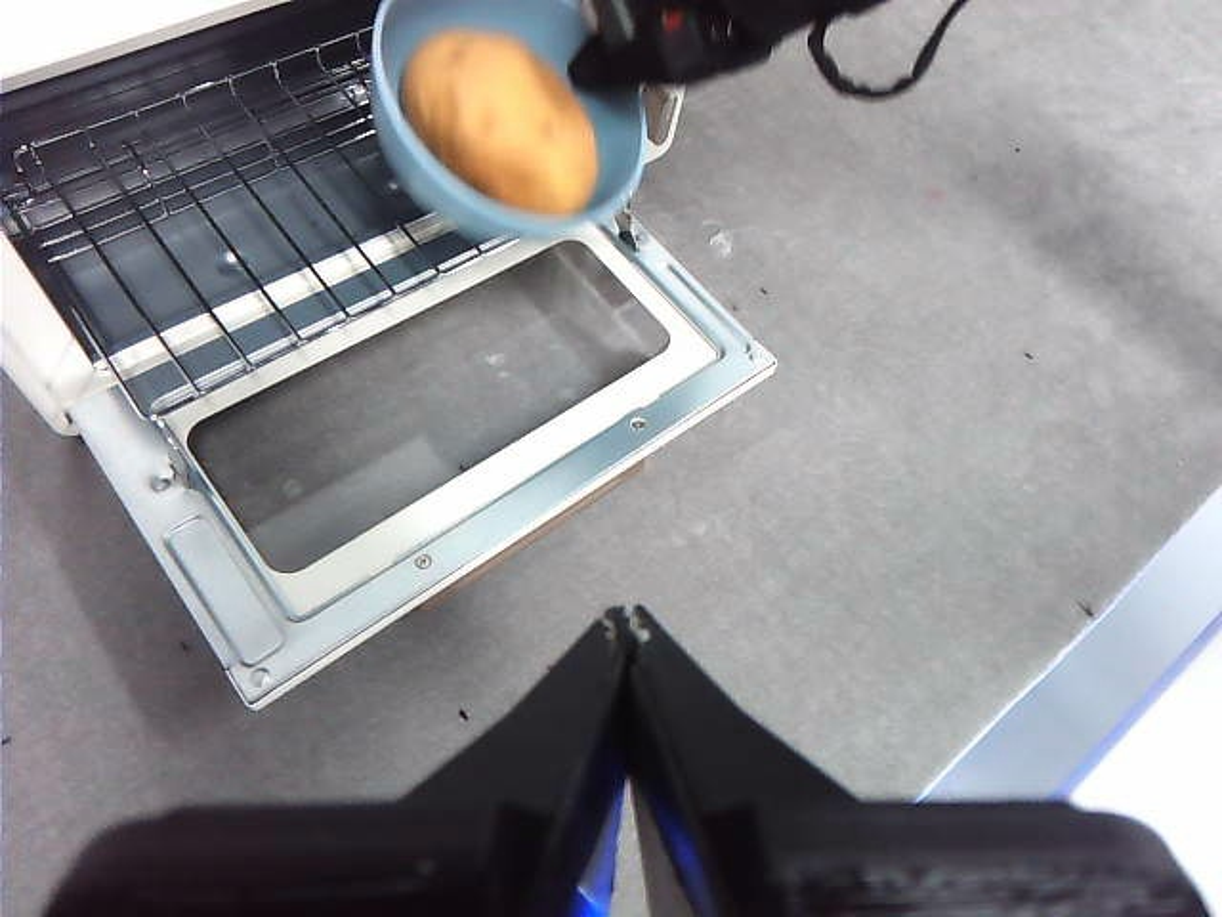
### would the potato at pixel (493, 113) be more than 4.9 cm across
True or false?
True.

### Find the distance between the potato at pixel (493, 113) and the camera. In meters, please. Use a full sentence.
In camera coordinates, the potato at pixel (493, 113) has a depth of 0.356 m.

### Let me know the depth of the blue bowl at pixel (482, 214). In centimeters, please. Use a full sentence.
From the lens, the blue bowl at pixel (482, 214) is about 36.5 cm away.

